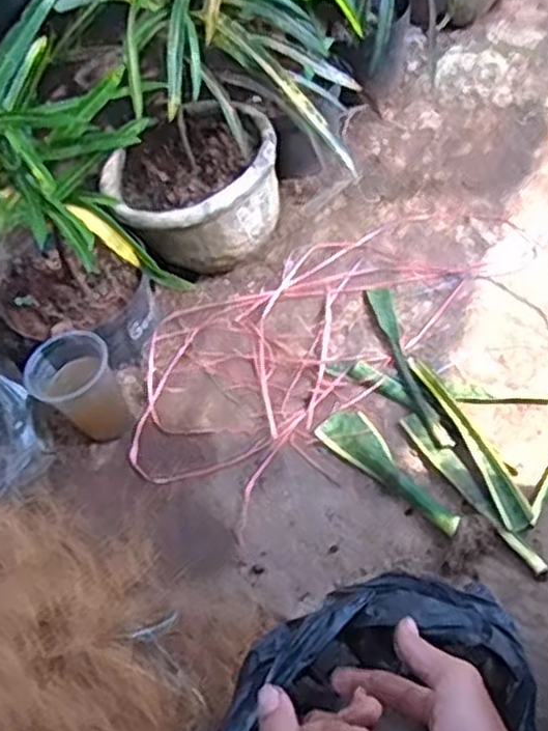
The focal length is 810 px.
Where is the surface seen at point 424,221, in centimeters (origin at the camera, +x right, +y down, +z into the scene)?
(20.4, -19.3, 107.8)

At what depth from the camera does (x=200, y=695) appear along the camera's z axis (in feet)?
2.501

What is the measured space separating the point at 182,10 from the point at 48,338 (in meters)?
0.372

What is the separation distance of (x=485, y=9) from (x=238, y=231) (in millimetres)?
660

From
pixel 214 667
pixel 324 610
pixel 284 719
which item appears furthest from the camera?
pixel 214 667

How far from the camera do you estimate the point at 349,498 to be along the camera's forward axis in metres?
0.871

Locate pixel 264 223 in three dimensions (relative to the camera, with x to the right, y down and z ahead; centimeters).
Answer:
(-0.8, -17.6, 102.2)

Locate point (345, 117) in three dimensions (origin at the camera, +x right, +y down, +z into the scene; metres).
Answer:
(0.107, -0.359, 1.182)

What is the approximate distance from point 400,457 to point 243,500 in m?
0.178

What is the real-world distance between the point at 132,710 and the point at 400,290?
0.568m

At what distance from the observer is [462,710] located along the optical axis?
40.0 cm

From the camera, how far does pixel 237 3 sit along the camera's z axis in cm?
88.0

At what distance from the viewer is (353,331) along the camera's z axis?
99.3cm

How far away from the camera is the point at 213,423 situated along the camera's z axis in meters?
0.952

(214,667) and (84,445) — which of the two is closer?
(214,667)

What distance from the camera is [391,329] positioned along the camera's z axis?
986 millimetres

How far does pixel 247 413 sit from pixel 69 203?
30.1 centimetres

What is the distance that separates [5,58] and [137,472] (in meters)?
0.440

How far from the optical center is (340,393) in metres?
0.939

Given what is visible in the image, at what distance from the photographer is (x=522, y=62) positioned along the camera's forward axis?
1.240 m

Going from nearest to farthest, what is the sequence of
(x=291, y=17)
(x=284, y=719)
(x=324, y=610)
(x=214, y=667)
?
(x=284, y=719) < (x=324, y=610) < (x=214, y=667) < (x=291, y=17)

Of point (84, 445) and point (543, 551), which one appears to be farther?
point (84, 445)
